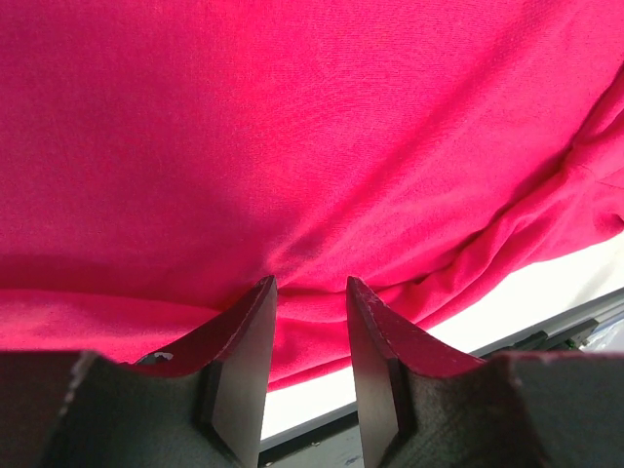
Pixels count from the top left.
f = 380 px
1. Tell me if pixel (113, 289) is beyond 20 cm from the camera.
No
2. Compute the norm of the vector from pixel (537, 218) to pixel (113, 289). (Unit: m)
~0.229 m
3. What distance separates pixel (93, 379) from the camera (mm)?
~36 mm
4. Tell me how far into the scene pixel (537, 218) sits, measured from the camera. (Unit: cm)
~22.7 cm
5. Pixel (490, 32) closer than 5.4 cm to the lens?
No
